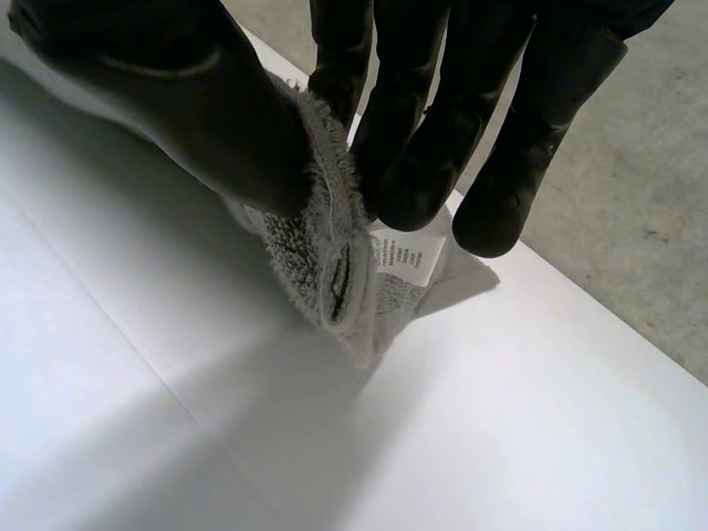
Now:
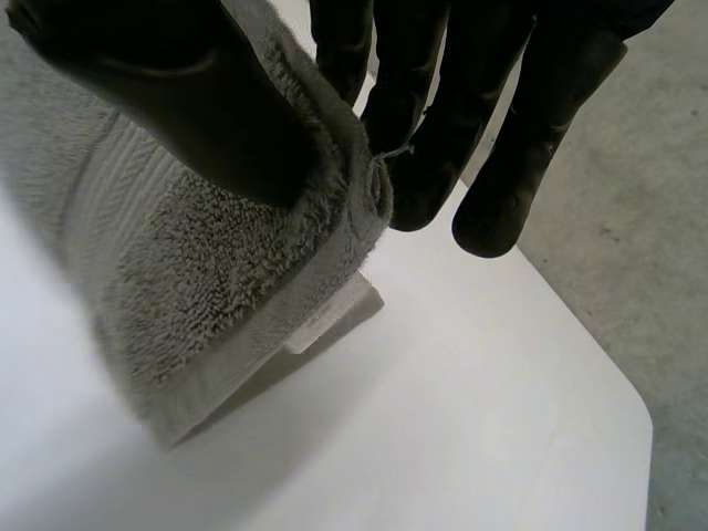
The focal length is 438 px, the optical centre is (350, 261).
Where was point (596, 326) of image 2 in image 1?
[663, 339]
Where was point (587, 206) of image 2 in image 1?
[624, 210]
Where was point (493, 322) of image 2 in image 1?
[564, 351]
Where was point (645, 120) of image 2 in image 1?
[668, 111]
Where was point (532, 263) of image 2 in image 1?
[576, 283]
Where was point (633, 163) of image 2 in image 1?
[665, 157]
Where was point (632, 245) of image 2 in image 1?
[683, 242]
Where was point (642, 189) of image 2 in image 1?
[681, 183]
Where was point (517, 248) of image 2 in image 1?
[556, 268]
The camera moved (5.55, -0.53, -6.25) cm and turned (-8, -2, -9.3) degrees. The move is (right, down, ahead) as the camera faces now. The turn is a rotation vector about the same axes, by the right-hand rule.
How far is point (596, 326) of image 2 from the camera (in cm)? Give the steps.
In image 1: (663, 339)
Lens distortion: small
With the camera's turn undone = (663, 339) rotated by (8, 2, 9.3) degrees = (667, 329)
Shift in x = 667 − 596 = 71 px
Pixels from centre = 667 − 350 = 317 px
Depth = (focal length × move right − pixels from centre × move ahead) / shift = (438 × 5.55 − 317 × (-6.25)) / 71 = (2430.9 − (-1981.25)) / 71 = 4412.15 / 71 = 62.1 cm
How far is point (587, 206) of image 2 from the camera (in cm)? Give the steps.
In image 1: (624, 210)
Lens distortion: small
With the camera's turn undone = (624, 210) rotated by (8, 2, 9.3) degrees = (661, 194)
Shift in x = 661 − 587 = 74 px
Pixels from centre = 661 − 350 = 311 px
Depth = (focal length × move right − pixels from centre × move ahead) / shift = (438 × 5.55 − 311 × (-6.25)) / 74 = (2430.9 − (-1943.75)) / 74 = 4374.65 / 74 = 59.1 cm
